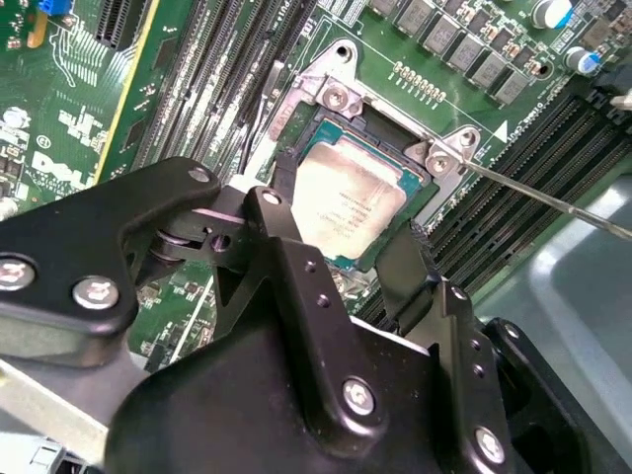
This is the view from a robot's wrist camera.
Prompt: Less than 4.8 cm from the camera: is that where pixel (227,236) is? Return JSON.
Response: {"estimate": false}

Prompt: Taking 30 cm as the threshold, is pixel (543,320) beyond it from the camera? Return JSON.
Response: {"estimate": false}

Prompt: For this image, is pixel (163,86) less than 20 cm away from the camera? Return JSON.
Response: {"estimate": true}

Prompt: Say how far pixel (543,320) is from pixel (227,236). (Unit: cm) Return JSON.
Response: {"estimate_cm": 13.3}

Prompt: Pixel (462,119) — depth? (Unit: cm) Return JSON.
Response: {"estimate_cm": 14.3}

Prompt: How much more depth does pixel (627,136) have than pixel (420,299)? (Unit: cm) Return JSON.
Response: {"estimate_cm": 2.1}

Prompt: Pixel (183,22) is how far from the camera? (Unit: cm) Return JSON.
Response: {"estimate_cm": 12.1}

Prompt: If you stretched a string from pixel (420,299) straight to pixel (462,119), how long would it be? (Unit: cm) Return JSON.
Response: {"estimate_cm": 6.9}

